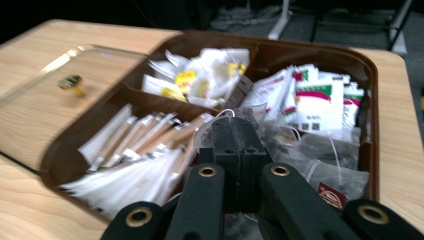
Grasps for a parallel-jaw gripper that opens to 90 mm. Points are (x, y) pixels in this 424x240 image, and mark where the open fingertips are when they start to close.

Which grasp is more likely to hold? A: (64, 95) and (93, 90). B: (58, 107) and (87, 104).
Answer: A

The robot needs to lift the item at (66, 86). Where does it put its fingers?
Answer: [[74, 102], [83, 84]]

